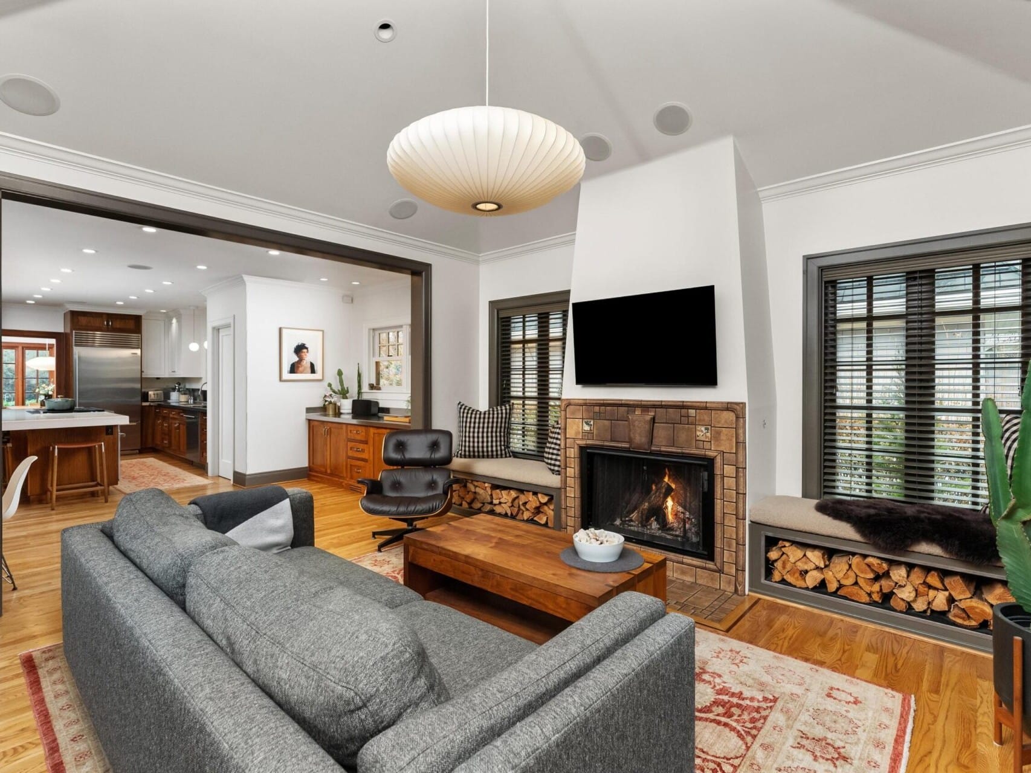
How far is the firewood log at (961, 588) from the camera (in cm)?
257.8
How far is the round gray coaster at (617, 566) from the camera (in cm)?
241.2
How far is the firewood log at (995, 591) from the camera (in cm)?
250.2
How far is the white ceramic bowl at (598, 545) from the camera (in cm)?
241.2
